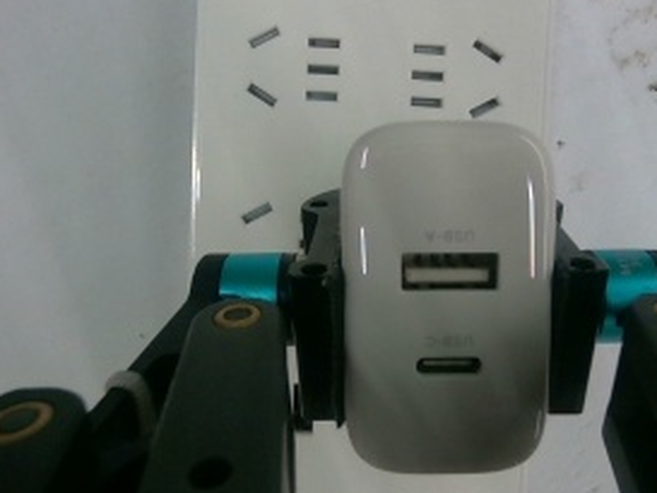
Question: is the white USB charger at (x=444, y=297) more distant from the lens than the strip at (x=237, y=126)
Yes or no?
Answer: no

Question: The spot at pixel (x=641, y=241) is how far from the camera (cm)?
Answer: 15.1cm

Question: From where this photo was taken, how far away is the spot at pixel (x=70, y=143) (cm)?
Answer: 16.3cm

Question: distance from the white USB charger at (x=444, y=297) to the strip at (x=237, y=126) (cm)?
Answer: 7.0cm

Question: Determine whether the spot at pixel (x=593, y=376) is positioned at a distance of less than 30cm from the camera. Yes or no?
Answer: yes

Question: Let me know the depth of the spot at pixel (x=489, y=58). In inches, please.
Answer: 4.9in

